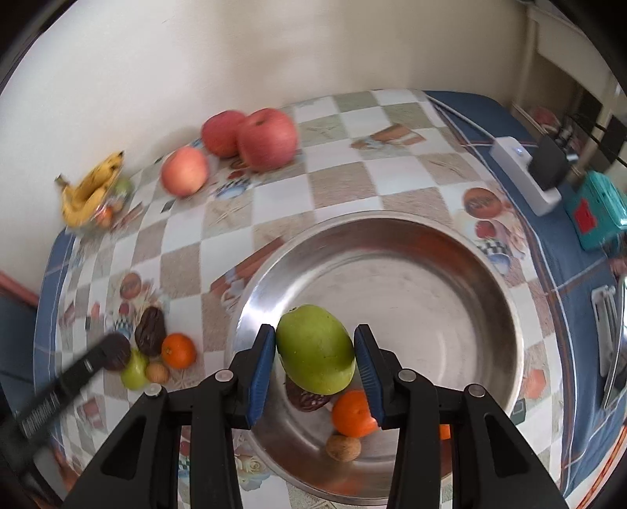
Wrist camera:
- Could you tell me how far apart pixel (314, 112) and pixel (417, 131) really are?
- about 0.164 meters
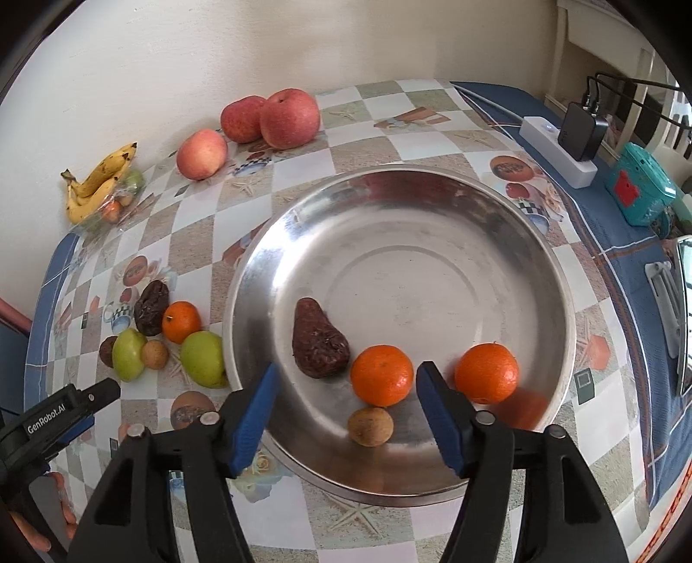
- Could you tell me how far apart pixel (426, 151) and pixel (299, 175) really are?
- about 0.136 meters
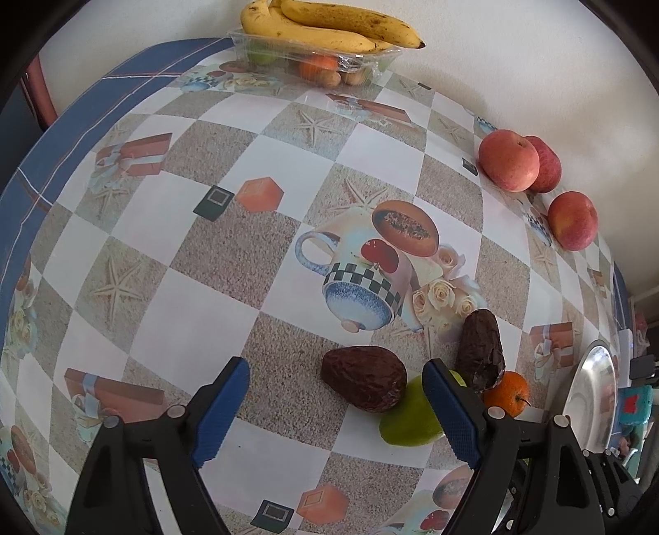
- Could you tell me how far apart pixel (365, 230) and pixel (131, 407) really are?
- about 0.196 meters
